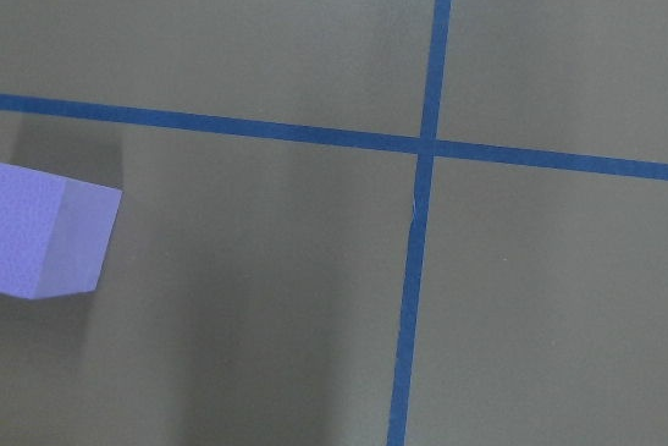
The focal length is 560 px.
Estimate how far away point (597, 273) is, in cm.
33.6
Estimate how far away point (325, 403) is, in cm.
32.8
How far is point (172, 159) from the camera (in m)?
0.339
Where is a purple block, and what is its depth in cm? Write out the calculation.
Pixel: (49, 243)
Edges: (33, 299), (61, 176)
Size in pixels = √((61 - 33)² + (299 - 176)²) = 126 px
Real size ≈ 6.1 cm
Depth = focal length × real size / size in pixels = 560 × 6.1 / 126 = 27.1 cm
